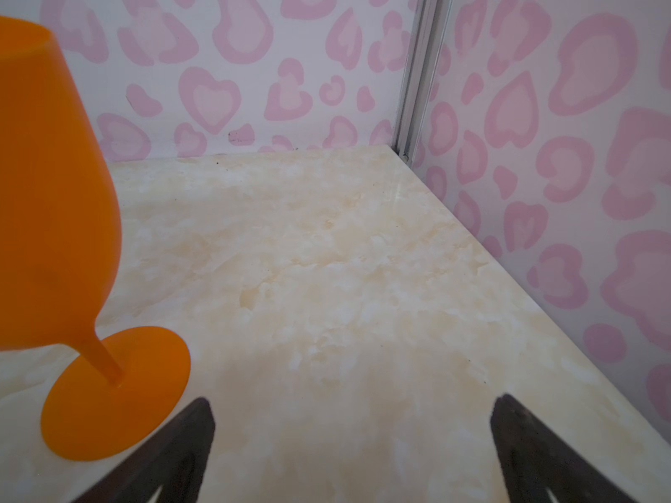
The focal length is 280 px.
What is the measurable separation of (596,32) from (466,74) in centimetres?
15.0

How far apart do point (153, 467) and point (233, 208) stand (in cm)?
26.6

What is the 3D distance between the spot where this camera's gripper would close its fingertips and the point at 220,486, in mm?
103

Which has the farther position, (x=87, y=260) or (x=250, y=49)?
(x=250, y=49)

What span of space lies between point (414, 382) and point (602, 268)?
0.695 ft

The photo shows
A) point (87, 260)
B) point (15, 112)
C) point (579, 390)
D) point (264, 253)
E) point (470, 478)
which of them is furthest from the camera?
point (264, 253)

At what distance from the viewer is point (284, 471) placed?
0.15 metres

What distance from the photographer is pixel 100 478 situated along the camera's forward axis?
14.8 cm

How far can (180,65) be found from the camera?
0.35 metres

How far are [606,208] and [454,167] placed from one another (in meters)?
0.20

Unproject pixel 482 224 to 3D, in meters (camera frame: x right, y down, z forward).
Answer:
(0.201, -0.034, 0.372)

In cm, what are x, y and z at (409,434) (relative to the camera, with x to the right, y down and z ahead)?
(4.5, 10.3, 16.7)

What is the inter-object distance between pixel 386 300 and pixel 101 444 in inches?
7.71

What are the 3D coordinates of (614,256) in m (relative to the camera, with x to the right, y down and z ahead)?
(0.247, 0.004, 0.236)

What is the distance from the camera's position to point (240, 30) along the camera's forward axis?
1.145 feet

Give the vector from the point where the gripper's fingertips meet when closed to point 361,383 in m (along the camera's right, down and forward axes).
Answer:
(0.014, 0.032, 0.093)

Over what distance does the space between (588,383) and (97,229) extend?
30.0 cm

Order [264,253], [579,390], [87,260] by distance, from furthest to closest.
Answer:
[264,253], [579,390], [87,260]

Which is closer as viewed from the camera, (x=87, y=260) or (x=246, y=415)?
(x=87, y=260)

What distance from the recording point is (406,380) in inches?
7.47

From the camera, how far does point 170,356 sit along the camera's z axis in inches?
7.58

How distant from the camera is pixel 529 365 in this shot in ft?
0.66

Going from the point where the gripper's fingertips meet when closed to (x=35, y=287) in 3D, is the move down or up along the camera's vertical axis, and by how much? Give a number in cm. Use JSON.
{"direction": "up", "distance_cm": 4.0}

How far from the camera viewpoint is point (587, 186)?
0.25 metres

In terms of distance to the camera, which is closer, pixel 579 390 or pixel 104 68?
pixel 579 390

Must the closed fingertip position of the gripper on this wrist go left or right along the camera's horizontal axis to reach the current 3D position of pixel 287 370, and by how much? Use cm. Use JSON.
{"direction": "left", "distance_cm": 3.6}

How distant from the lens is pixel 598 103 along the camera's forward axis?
0.23 m
